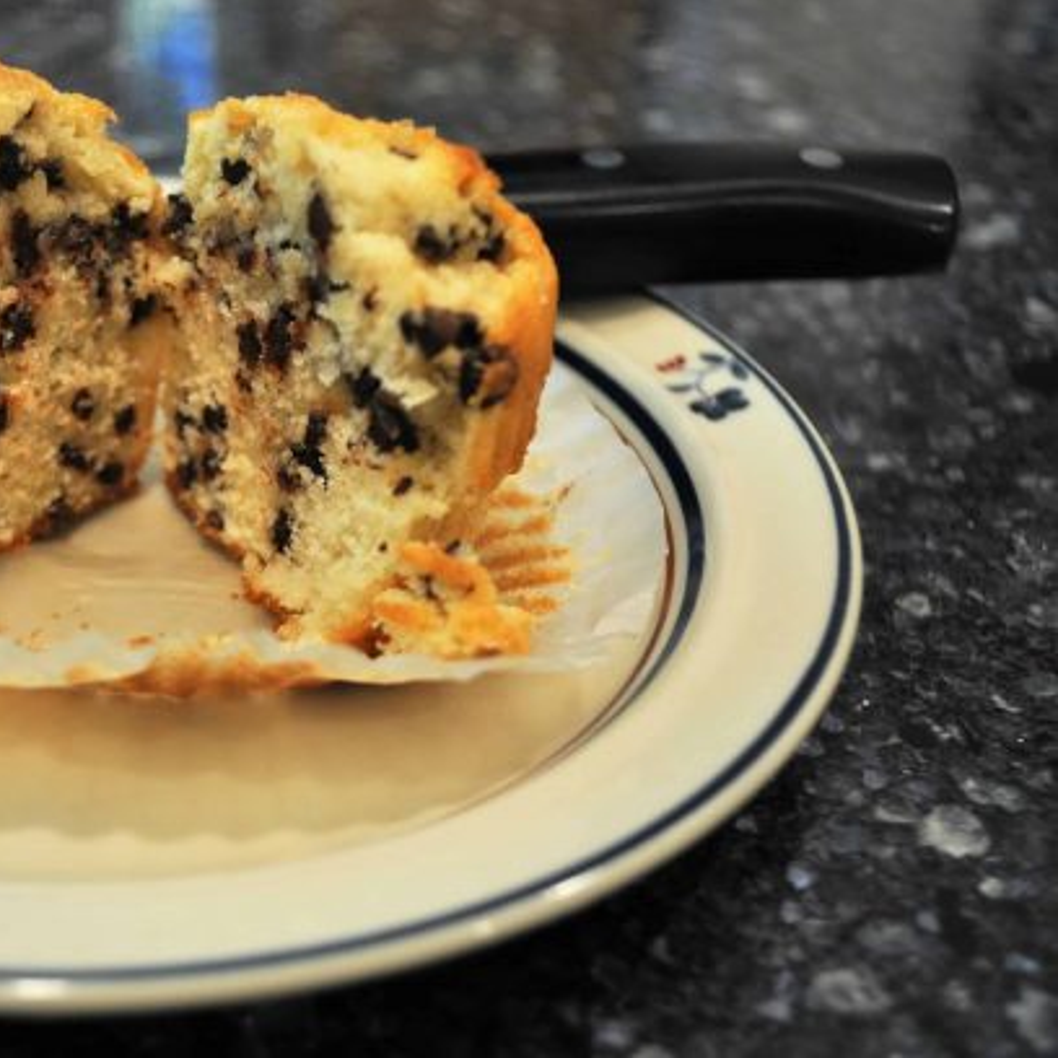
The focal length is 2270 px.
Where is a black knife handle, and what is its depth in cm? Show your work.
Position in the image: (732, 211)
Edge pixels: (509, 195), (955, 216)
Size in pixels = sqrt((955 - 509)**2 + (216 - 195)**2) = 446 px
Real size ~ 6.4 cm
Distance from the camera = focal length * real size / size in pixels = 2270 * 6.4 / 446 = 32.6 cm
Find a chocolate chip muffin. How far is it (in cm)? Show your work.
Position in the image: (351, 369)
Edge pixels: (315, 99), (392, 649)
Size in pixels = sqrt((392 - 315)**2 + (649 - 99)**2) = 555 px
Real size ~ 6.6 cm
Distance from the camera = focal length * real size / size in pixels = 2270 * 6.6 / 555 = 27.0 cm
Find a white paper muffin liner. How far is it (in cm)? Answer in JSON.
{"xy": [195, 592], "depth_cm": 29.2}
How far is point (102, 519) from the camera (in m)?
0.308
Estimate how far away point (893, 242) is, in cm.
32.5
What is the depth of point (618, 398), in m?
0.312
